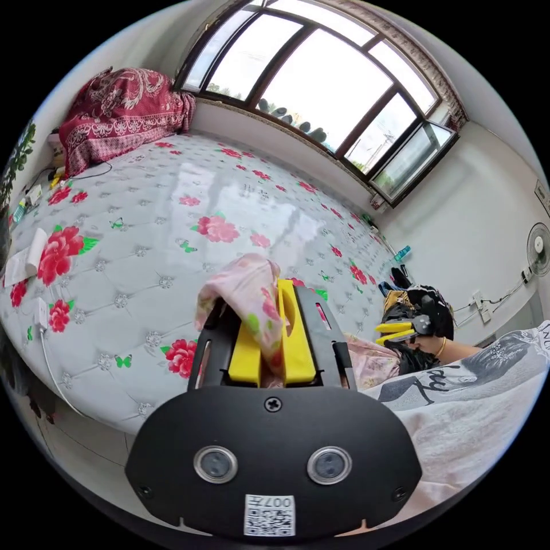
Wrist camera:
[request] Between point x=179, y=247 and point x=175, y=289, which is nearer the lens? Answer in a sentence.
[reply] When point x=175, y=289 and point x=179, y=247 are compared by distance to the camera, the closer is point x=175, y=289.
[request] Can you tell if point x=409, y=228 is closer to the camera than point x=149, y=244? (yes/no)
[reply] No
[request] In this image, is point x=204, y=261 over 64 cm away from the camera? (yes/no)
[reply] No
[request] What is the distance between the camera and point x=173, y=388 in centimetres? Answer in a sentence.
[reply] Point x=173, y=388 sits 22.9 cm from the camera.
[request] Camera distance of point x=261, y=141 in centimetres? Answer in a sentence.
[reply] In this image, the depth of point x=261, y=141 is roughly 134.8 cm.
